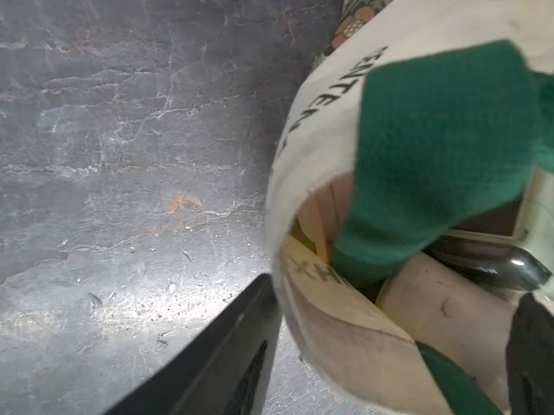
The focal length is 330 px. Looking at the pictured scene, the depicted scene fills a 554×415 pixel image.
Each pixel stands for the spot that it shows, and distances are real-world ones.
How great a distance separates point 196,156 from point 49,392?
163 millimetres

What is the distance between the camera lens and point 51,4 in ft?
0.719

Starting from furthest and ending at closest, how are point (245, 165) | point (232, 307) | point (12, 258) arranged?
point (245, 165) > point (12, 258) > point (232, 307)

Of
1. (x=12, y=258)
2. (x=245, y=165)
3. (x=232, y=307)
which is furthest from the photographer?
(x=245, y=165)

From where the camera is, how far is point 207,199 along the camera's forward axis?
0.264 meters

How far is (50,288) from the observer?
8.94 inches

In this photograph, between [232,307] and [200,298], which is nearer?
[232,307]

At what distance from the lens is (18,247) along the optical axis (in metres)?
0.219

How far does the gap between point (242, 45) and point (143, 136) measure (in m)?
0.100

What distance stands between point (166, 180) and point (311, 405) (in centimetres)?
24.3

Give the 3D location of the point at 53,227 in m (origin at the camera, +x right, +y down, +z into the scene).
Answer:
(-0.128, 0.011, 0.226)

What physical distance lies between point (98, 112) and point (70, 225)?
68 millimetres

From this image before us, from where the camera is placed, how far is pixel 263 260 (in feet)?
0.942

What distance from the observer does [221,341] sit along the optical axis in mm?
74

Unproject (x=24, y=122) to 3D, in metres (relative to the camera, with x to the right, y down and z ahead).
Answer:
(-0.137, -0.044, 0.217)

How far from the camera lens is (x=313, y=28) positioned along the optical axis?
0.987ft

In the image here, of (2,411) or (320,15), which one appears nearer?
(2,411)

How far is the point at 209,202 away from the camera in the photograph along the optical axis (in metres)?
0.265

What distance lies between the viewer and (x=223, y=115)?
0.266 meters

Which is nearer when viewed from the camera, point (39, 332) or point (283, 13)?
point (39, 332)

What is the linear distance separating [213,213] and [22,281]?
11.2 cm

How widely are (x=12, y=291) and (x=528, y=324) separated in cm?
25.6

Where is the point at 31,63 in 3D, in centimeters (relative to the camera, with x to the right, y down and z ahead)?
(-13.4, -7.6, 21.7)
